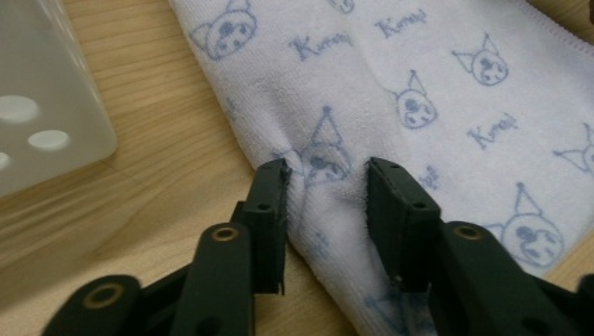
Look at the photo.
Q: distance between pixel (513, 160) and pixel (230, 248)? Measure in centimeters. Around 11.2 cm, point to point.
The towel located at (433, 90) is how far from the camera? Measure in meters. 0.124 m or so.
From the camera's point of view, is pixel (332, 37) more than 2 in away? Yes
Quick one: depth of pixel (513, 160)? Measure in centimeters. Roughly 11.5 cm.
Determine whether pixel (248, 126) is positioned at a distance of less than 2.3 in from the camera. No
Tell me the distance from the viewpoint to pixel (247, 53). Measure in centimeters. 10.8 cm from the camera.
